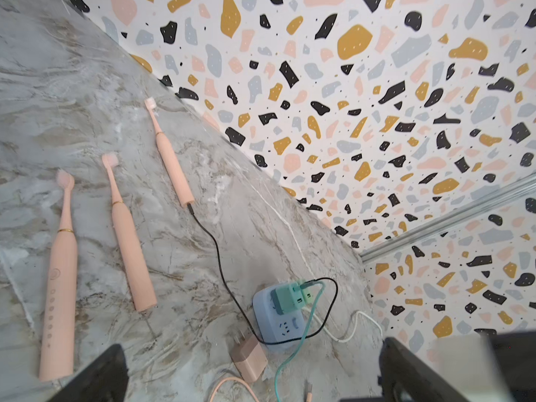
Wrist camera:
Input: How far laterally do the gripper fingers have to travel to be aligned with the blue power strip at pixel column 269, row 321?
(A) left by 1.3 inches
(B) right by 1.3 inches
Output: (B) right by 1.3 inches
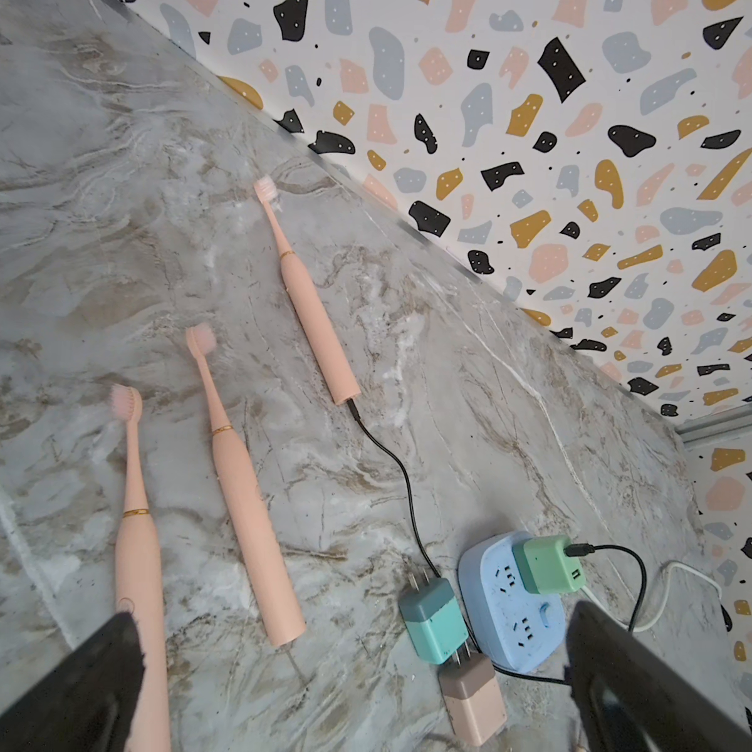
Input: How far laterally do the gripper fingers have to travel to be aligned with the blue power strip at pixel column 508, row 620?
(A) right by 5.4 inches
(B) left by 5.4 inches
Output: (A) right by 5.4 inches
